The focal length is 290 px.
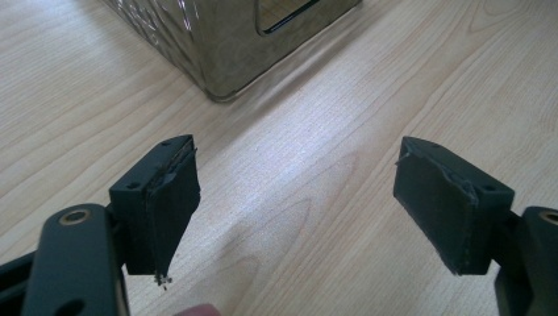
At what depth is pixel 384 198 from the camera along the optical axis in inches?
5.98

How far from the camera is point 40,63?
0.19 meters

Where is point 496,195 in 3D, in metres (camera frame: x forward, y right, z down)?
(0.070, 0.054, 0.009)

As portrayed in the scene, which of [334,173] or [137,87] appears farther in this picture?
[137,87]

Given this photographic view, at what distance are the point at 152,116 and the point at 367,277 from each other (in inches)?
5.80

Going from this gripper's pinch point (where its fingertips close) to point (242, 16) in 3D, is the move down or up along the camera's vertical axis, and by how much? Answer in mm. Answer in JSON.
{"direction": "up", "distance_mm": 65}

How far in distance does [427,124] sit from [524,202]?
0.06 meters

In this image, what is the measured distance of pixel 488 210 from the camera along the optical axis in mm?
72

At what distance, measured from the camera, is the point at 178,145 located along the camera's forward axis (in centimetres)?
9.6

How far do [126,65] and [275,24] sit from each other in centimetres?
10.3

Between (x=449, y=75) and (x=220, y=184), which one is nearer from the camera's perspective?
(x=220, y=184)

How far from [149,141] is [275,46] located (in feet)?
0.31

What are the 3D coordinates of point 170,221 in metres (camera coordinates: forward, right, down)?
(0.084, -0.032, 0.019)

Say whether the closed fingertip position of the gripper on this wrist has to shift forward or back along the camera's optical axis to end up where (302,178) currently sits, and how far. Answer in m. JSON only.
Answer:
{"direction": "forward", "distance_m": 0.048}

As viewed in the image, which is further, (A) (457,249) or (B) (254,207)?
(B) (254,207)

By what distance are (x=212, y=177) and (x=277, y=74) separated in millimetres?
80

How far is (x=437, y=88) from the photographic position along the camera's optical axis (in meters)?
0.18

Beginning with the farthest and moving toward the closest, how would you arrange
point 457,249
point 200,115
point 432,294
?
1. point 200,115
2. point 432,294
3. point 457,249

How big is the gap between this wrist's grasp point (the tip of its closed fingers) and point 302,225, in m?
0.05

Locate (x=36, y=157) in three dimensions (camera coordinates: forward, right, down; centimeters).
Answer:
(15.7, -13.5, -0.1)

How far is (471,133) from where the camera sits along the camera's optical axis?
17.1cm

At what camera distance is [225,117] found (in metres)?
0.17

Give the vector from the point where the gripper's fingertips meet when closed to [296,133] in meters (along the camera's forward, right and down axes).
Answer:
(0.060, 0.006, -0.010)

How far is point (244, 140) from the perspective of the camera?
16.5 cm

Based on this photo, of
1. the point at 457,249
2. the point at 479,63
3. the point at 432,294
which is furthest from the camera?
the point at 479,63

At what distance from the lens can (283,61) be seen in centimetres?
19.2
